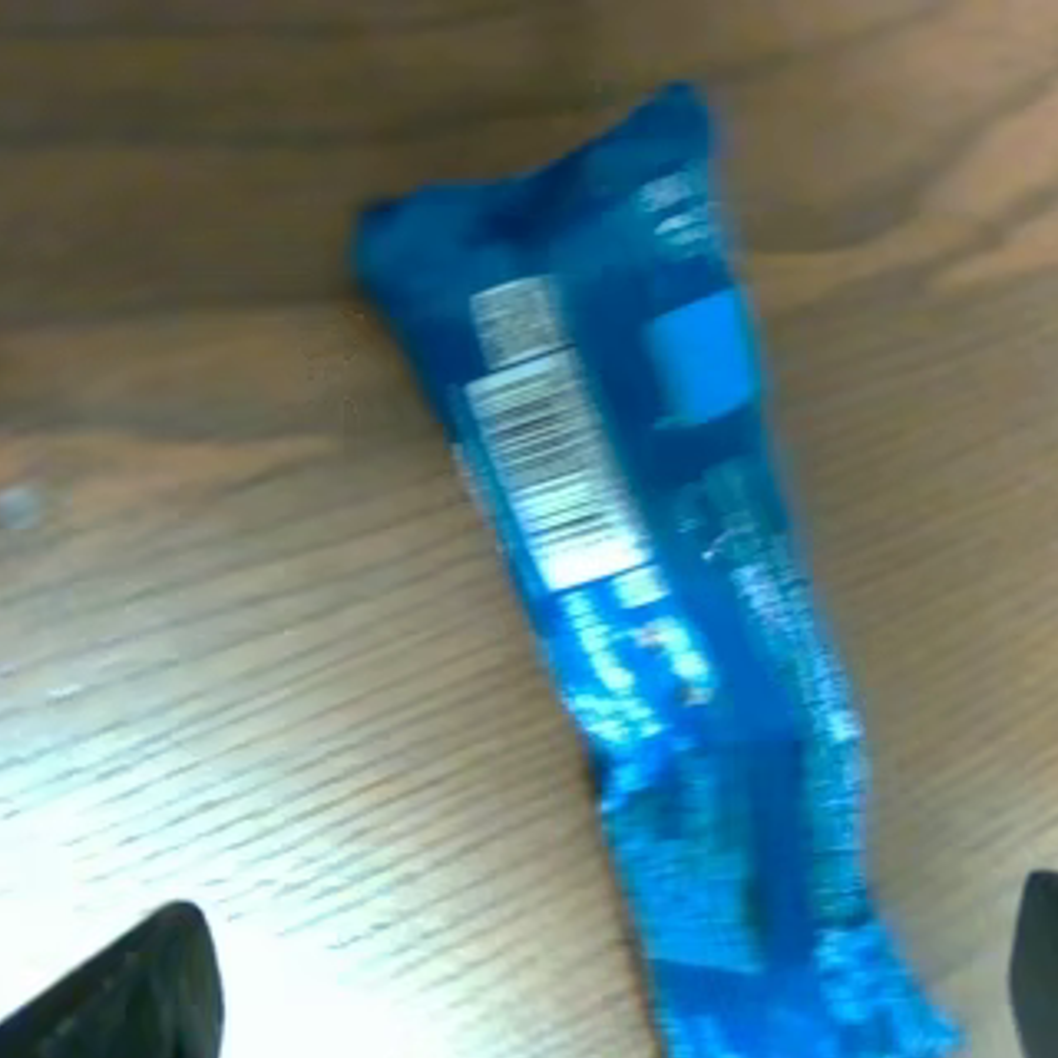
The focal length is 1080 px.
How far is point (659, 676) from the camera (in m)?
0.188
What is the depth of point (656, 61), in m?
0.203
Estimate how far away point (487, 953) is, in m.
0.203
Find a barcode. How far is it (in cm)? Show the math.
Pixel: (547, 447)
Edges: (515, 367), (599, 576)
Apparent size = sqrt((599 - 515)^2 + (576 - 367)^2) = 225 px
True size: about 3.7 cm
Depth = focal length * true size / apparent size = 1080 * 3.7 / 225 = 17.8 cm
